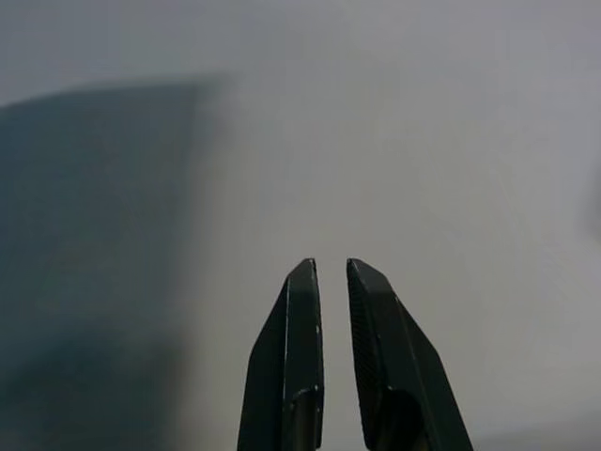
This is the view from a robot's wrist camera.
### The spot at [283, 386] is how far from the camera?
About 67 mm.

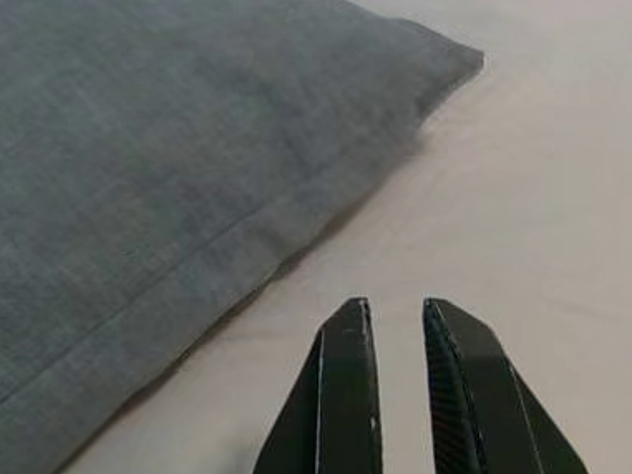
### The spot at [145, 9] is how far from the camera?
About 239 mm.

